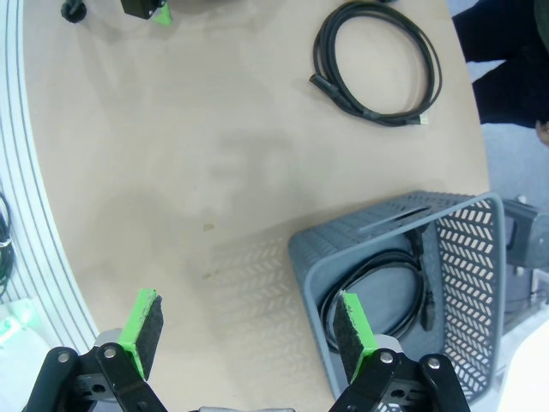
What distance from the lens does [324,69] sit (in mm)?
333

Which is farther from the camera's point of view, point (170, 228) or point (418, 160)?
point (418, 160)

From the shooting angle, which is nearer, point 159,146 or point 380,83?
point 159,146

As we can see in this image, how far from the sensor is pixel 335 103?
13.41 inches

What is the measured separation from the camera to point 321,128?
13.72 inches

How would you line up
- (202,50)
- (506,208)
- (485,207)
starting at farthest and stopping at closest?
(506,208) > (202,50) > (485,207)

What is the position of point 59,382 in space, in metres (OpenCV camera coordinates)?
(-0.063, 0.050, 0.066)

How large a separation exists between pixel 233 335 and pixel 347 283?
0.518 feet

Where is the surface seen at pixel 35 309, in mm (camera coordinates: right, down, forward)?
(-333, 136, 329)

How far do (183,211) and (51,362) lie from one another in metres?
0.275

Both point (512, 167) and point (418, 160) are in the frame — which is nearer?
point (418, 160)

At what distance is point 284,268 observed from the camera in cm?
36.9

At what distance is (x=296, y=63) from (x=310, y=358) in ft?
1.240

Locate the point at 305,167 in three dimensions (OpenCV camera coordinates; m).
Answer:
(0.036, -0.051, 0.353)

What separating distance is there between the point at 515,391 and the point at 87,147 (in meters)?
0.984

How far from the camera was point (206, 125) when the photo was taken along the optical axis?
1.081 feet

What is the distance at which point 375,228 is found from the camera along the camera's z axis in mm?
281

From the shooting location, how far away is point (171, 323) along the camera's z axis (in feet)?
1.183

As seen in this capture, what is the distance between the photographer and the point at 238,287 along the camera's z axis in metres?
0.365

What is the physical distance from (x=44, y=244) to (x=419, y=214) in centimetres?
43.2

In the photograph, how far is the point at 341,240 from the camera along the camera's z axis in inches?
10.89

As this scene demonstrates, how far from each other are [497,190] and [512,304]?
768 mm

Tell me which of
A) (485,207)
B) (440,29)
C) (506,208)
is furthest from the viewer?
(506,208)
